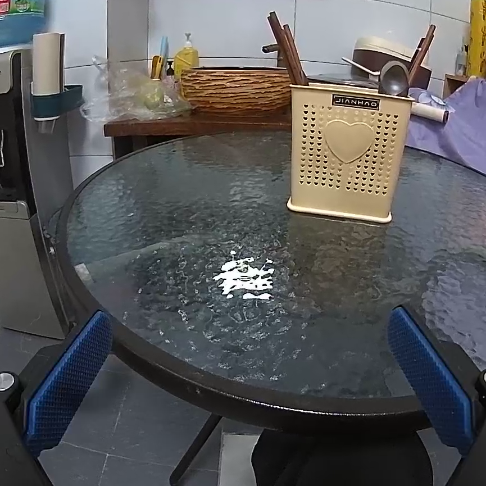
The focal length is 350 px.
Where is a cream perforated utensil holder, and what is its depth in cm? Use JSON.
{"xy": [350, 134], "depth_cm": 37.3}
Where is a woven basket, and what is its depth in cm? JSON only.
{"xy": [209, 89], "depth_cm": 95.5}
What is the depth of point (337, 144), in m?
0.382
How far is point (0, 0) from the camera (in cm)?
61.2
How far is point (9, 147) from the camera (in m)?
0.756
